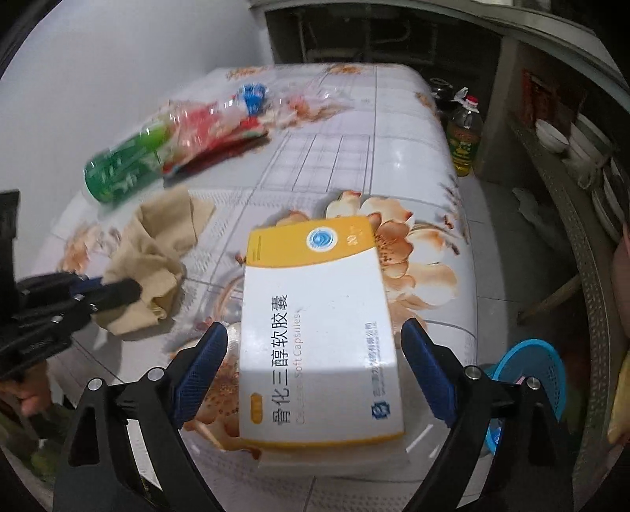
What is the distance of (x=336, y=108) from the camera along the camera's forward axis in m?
0.28

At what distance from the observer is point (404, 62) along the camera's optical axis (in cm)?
87.5

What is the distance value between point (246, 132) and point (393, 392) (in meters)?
0.28

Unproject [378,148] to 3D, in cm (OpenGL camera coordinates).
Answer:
(6.7, 11.4, -22.1)

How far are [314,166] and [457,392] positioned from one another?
20.9 centimetres

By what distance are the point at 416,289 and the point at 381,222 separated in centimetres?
5.6

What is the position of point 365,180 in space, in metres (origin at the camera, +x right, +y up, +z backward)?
(0.045, 0.068, -0.196)

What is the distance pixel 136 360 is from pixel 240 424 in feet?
0.36

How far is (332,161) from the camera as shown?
0.22 m

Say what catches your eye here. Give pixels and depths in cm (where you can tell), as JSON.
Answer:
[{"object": "oil bottle", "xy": [464, 137], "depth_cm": 70.8}, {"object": "blue basket", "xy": [531, 373]}]

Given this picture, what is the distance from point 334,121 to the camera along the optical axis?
26.2 cm

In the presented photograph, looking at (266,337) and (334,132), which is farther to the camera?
(334,132)

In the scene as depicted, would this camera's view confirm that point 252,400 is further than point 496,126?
No

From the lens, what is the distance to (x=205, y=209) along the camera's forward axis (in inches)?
7.91

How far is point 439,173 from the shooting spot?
198mm

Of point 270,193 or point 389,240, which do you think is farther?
point 270,193

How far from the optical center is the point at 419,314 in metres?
0.13

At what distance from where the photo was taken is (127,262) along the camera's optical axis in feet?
0.43
